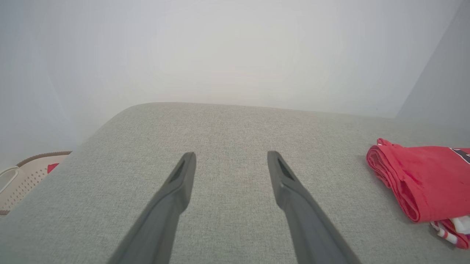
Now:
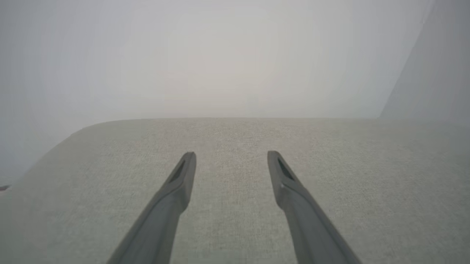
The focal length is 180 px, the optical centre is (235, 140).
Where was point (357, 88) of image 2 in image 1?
[375, 89]
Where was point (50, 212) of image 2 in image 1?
[124, 160]
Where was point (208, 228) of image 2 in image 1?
[245, 178]
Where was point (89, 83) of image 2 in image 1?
[133, 69]
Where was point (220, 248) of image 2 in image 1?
[254, 190]
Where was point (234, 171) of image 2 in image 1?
[262, 144]
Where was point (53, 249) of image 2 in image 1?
[132, 182]
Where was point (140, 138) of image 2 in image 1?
[184, 116]
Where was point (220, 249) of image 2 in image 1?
[254, 191]
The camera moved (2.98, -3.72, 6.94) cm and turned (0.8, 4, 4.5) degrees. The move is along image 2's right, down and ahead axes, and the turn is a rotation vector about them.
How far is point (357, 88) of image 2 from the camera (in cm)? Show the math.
Same point in image 1: (375, 89)
Lens distortion: small
With the camera's turn undone = (375, 89) rotated by (-0.8, -4, -4.5) degrees = (351, 84)
Disparity in x = 351 - 357 = -6 px, too small to triangulate
Depth ≈ 63.3 cm
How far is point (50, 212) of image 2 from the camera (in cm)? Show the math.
Same point in image 1: (124, 160)
Lens distortion: too large to triangulate
Depth ≈ 20.9 cm
